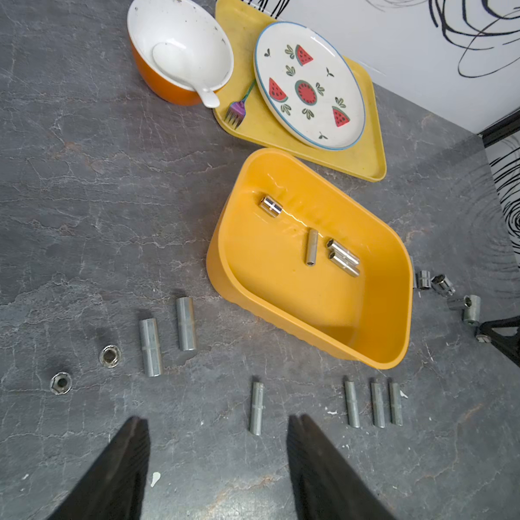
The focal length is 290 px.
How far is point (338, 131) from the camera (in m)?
0.45
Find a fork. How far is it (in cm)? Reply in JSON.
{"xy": [235, 112], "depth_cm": 37.9}
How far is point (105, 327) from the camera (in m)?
0.26
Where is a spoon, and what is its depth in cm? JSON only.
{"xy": [172, 60], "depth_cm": 35.0}
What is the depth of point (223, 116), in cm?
37.1
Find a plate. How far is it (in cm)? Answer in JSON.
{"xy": [308, 85], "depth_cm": 45.0}
